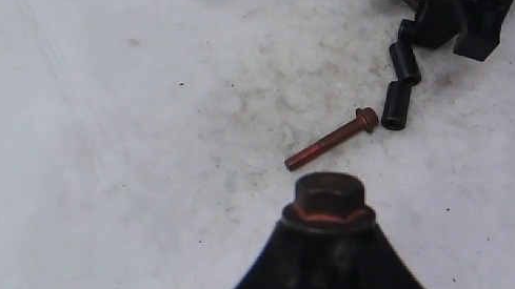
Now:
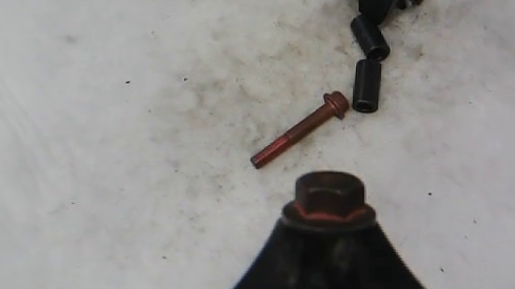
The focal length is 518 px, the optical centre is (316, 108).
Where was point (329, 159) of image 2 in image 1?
[356, 169]
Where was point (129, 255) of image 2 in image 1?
[169, 237]
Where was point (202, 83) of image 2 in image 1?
[247, 90]
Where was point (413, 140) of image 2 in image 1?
[435, 159]
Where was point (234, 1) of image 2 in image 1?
[281, 21]
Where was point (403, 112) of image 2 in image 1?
[428, 133]
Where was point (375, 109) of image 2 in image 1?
[402, 128]
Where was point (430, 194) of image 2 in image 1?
[448, 210]
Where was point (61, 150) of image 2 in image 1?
[118, 138]
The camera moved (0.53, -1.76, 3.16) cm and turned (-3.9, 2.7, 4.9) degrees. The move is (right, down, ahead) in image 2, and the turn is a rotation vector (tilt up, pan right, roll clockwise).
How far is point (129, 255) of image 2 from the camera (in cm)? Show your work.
Match in image 1: (169, 237)
Lens distortion: small
Corrected for the turn = (169, 237) rotated by (3.9, -2.7, -4.9) degrees = (155, 215)
Disparity in y = 215 - 255 = -40 px
Pixels from centre = 215 - 108 = 107 px
Depth = (focal length * move down - pixels from centre * move ahead) / disparity = (518 * (-1.76) - 107 * 3.16) / (-40) = (-911.68 - 338.12) / (-40) = -1249.8 / (-40) = 31.2 cm
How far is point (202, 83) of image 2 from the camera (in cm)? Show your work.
Match in image 1: (247, 90)
Lens distortion: small
Corrected for the turn = (247, 90) rotated by (3.9, -2.7, -4.9) degrees = (219, 61)
Disparity in y = 61 - 83 = -22 px
Pixels from centre = 61 - 108 = -47 px
Depth = (focal length * move down - pixels from centre * move ahead) / disparity = (518 * (-1.76) - (-47) * 3.16) / (-22) = (-911.68 - (-148.52)) / (-22) = -763.16 / (-22) = 34.7 cm
